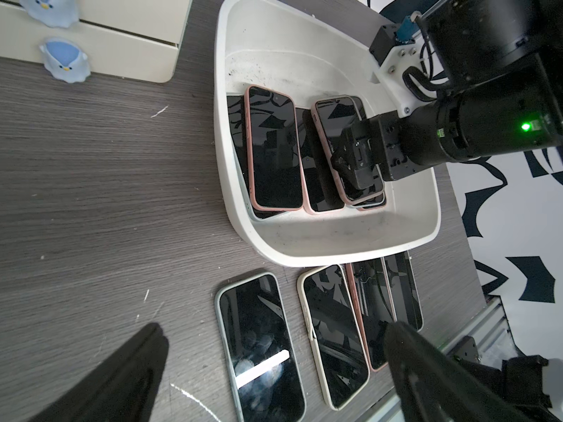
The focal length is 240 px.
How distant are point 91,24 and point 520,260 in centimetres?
86.1

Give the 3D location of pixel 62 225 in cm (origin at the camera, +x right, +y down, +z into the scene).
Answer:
(-17.7, 1.1, 18.3)

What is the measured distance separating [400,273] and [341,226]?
0.469 feet

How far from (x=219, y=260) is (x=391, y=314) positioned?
0.284 metres

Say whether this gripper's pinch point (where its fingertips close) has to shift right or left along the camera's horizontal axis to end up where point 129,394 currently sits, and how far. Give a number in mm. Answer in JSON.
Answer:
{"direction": "left", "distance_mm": 45}

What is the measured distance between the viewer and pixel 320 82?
0.380 metres

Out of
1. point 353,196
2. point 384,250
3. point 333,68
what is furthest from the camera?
point 333,68

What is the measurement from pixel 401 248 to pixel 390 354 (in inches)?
8.70

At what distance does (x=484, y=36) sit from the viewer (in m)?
0.153

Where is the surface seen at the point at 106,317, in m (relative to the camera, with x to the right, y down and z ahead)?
(-0.144, 0.081, 0.189)

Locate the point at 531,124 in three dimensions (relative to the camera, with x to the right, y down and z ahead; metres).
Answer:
(0.163, -0.054, 0.160)

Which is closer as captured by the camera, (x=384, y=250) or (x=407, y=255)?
(x=384, y=250)

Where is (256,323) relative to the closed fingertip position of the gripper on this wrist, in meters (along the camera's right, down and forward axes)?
(-0.022, 0.063, 0.155)

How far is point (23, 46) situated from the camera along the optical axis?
173 millimetres

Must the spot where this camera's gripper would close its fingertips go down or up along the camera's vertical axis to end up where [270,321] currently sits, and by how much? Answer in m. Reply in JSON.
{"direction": "down", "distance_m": 0.065}

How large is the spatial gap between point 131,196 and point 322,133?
0.807ft

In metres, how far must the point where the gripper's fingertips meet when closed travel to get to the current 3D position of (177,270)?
0.161

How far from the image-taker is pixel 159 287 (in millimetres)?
214

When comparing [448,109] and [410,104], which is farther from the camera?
[410,104]

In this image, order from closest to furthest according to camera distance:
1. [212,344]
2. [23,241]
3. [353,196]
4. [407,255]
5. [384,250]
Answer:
1. [23,241]
2. [212,344]
3. [384,250]
4. [353,196]
5. [407,255]

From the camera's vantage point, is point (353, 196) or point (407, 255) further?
point (407, 255)

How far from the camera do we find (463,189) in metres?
0.654

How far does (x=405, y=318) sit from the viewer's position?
393 millimetres

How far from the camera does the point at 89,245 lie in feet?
0.625

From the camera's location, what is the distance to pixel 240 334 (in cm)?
24.1

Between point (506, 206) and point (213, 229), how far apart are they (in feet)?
2.315

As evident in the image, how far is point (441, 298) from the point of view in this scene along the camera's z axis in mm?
478
